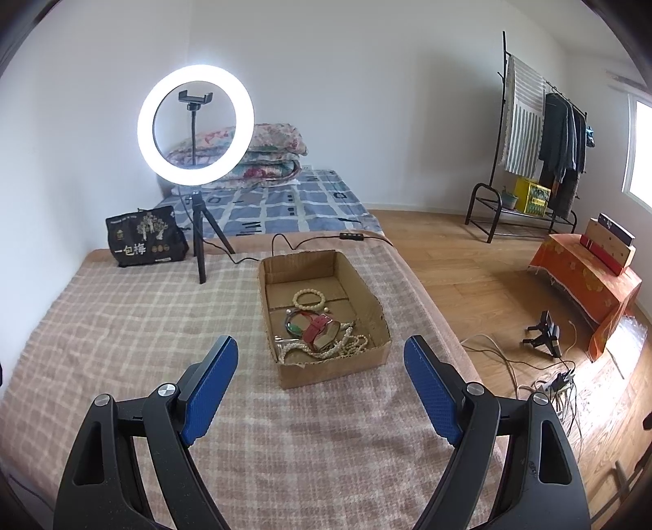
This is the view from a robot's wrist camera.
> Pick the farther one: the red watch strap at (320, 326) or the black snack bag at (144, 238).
The black snack bag.
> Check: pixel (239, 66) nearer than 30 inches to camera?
No.
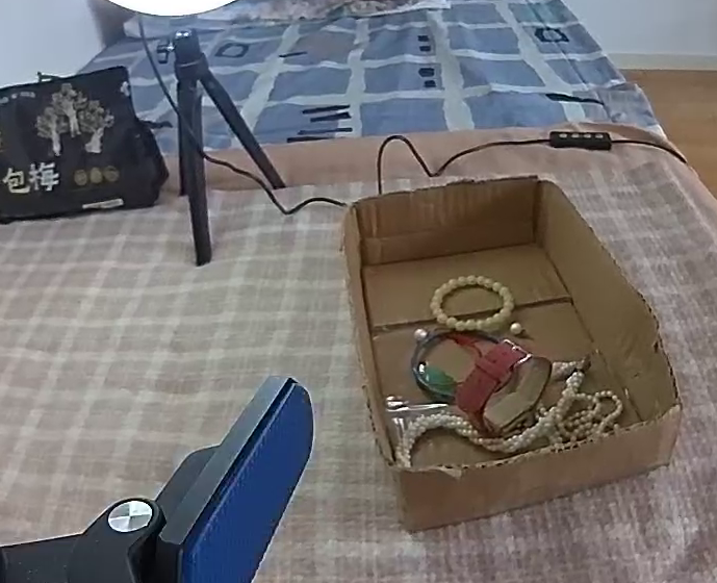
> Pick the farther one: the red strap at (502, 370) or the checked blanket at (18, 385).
The checked blanket.
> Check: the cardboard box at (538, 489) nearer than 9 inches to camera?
No.
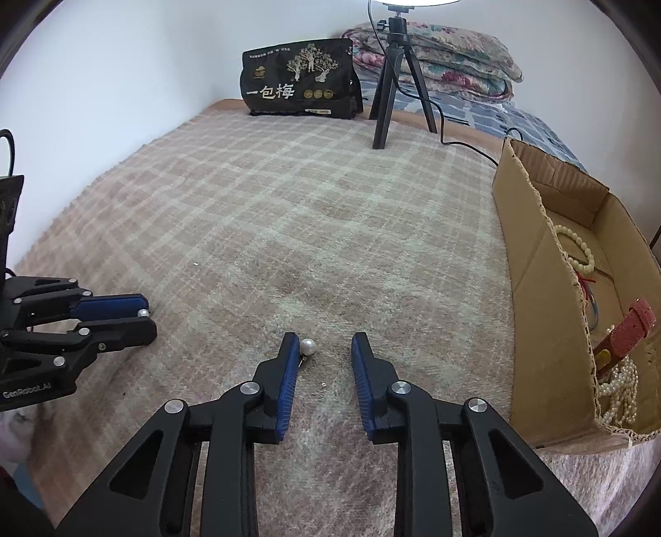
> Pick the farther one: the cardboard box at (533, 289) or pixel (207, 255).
Pixel (207, 255).
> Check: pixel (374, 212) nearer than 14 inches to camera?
Yes.
